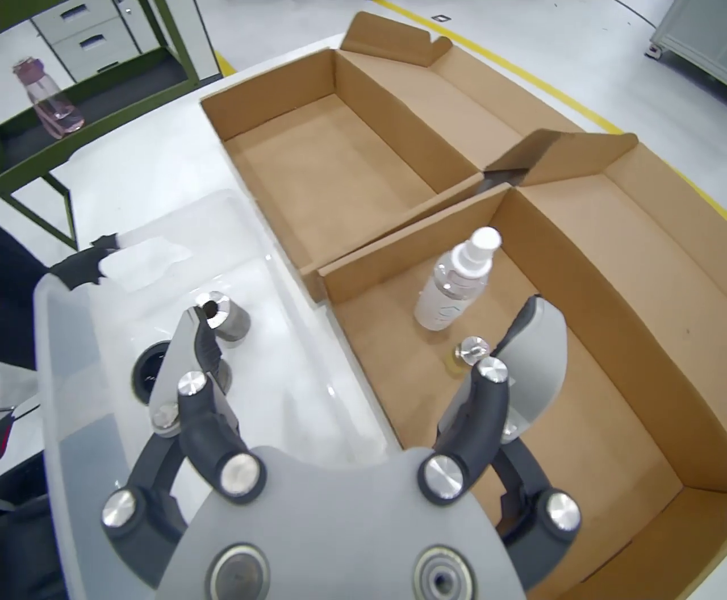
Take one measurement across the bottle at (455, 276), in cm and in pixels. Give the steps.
True size ≈ 3.8 cm
Edge pixels: (435, 266), (482, 290)
Size in pixels = √((482 − 435)² + (290 − 266)²) = 53 px
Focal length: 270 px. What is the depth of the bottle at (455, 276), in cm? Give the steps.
Depth = focal length × true size ÷ size in pixels = 270 × 3.8 ÷ 53 = 19.4 cm
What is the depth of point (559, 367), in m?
0.078
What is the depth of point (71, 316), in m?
0.238
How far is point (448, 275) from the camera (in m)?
0.187
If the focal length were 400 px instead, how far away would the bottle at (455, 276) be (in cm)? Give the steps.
Depth = focal length × true size ÷ size in pixels = 400 × 3.8 ÷ 53 = 28.7 cm
